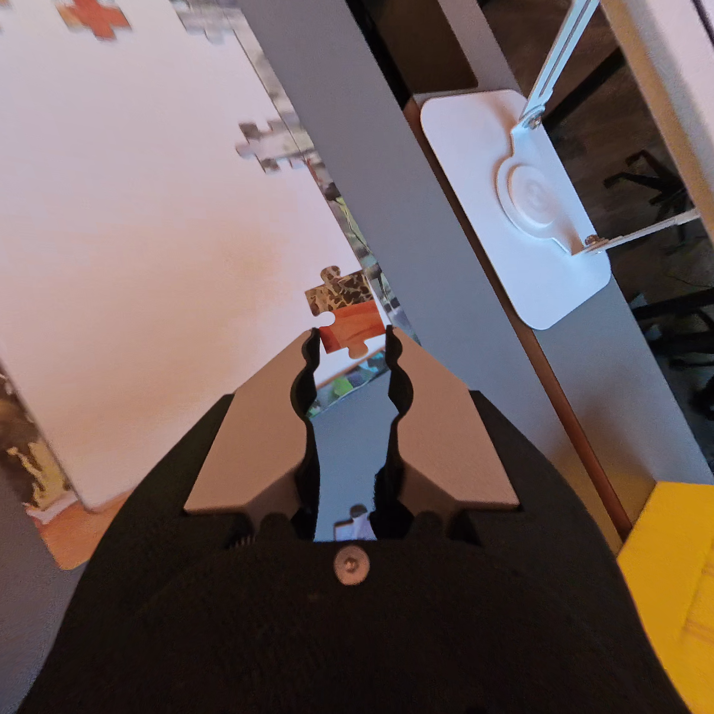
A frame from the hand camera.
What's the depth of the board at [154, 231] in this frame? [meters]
0.163 m

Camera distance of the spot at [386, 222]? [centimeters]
22.5 cm

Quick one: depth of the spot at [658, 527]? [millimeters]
255 mm

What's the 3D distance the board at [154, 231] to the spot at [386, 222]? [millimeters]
150 mm

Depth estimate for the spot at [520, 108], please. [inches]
12.2 in

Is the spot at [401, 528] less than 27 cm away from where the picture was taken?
Yes

